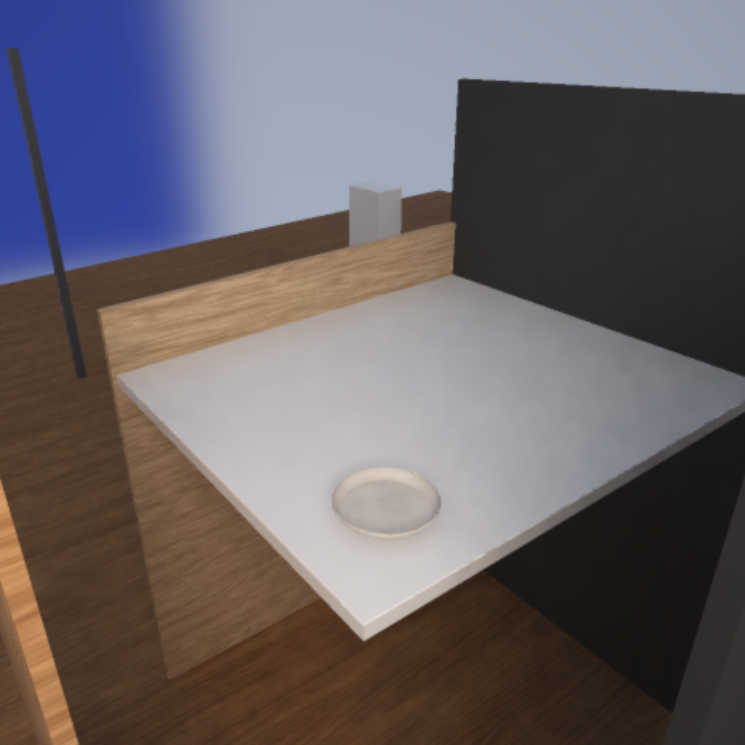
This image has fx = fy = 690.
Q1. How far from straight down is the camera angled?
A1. 63°

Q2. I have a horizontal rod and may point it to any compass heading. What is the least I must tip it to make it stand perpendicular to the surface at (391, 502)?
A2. 90°

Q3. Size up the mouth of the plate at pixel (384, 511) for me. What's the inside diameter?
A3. 16.0 centimetres

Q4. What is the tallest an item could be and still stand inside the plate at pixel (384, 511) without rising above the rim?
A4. 1.6 centimetres

